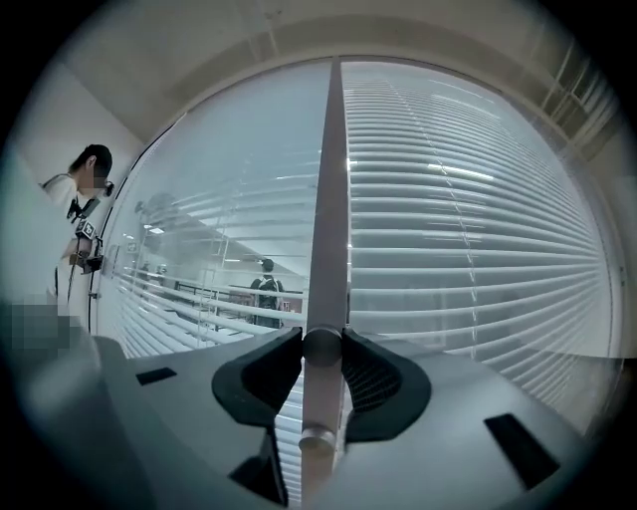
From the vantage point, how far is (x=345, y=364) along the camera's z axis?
0.321ft

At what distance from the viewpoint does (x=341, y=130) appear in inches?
5.83

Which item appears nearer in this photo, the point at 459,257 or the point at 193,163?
the point at 459,257

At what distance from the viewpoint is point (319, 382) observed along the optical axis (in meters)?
0.101

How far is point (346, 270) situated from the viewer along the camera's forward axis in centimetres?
12.0

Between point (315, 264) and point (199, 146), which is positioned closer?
point (315, 264)

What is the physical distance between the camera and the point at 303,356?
0.344ft

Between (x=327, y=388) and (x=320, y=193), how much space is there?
170 millimetres

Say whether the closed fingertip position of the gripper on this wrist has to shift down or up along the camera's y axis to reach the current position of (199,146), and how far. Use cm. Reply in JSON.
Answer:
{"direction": "up", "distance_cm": 34.5}

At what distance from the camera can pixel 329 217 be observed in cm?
12.5

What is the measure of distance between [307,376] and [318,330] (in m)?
0.043

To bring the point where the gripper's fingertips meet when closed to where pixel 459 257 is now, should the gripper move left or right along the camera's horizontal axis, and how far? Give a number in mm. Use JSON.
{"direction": "right", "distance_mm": 153}

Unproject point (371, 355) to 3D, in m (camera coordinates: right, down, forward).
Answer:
(0.029, 0.057, 0.072)

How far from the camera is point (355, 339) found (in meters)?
0.093

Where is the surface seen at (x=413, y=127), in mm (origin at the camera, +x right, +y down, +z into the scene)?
(155, -207, 180)

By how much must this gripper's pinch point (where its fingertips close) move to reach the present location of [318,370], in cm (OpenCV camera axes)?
(0.6, 4.1, -0.3)

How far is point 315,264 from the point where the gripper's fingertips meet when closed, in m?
0.047

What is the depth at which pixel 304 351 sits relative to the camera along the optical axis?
0.105 metres

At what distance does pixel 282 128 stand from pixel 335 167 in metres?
0.207

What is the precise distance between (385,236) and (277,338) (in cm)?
12.8

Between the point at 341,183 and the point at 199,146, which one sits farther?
the point at 199,146

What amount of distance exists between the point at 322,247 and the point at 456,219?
157mm

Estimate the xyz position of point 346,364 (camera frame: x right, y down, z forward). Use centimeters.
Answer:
(2.1, 8.3, 9.7)

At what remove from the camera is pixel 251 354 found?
6.5cm

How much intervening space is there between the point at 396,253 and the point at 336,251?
0.060 m
